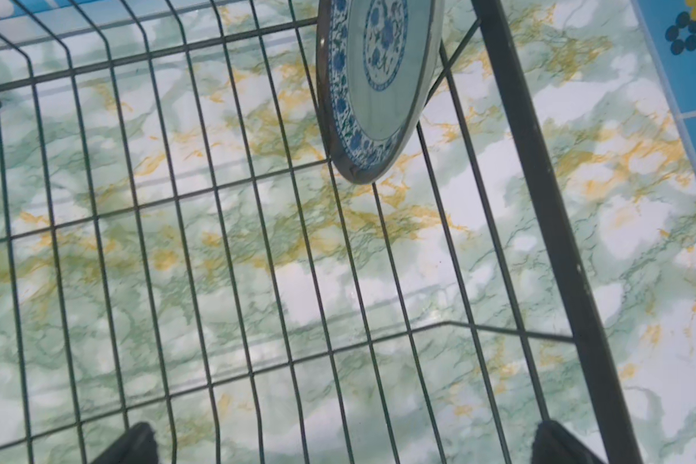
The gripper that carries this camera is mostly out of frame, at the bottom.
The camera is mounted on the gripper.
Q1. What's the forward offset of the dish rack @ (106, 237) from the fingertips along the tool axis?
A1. 17.4 cm

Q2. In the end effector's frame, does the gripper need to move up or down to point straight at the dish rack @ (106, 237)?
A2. down

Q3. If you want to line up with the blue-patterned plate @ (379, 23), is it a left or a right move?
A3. right

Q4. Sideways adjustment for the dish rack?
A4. 16.2 cm to the left

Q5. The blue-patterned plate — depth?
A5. 22.0 cm

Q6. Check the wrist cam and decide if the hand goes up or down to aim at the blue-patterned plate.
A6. up

